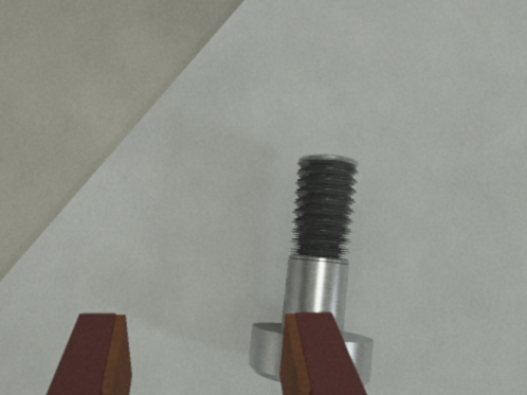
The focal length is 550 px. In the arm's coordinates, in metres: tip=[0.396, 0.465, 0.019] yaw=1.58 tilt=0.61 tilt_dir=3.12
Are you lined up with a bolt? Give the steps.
Bolt: pixel (316, 262)
Spot straight below the gripper: (200, 315)
Gap right in the image ≈ 0.035 m
Gap up in the image ≈ 0.019 m
Image right, in the arm's axes = (cos(yaw), sin(yaw)) = (cos(1.58), sin(1.58)) = (-0.009, 1.000)
Image up, in the arm's axes = (-sin(yaw), cos(yaw)) = (-1.000, -0.009)
Move = gap right * image right + gap up * image up = 0.035 * (-0.009, 1.000) + 0.019 * (-1.000, -0.009) = (-0.019, 0.035) m
New position = tip + move = (0.396, 0.465) + (-0.019, 0.035) = (0.377, 0.500) m
Length of the move = sqrt((-0.019)^2 + 0.035^2) = 0.040 m
Lined up (within 0.02 m)? 0.040 >= 0.02, so no
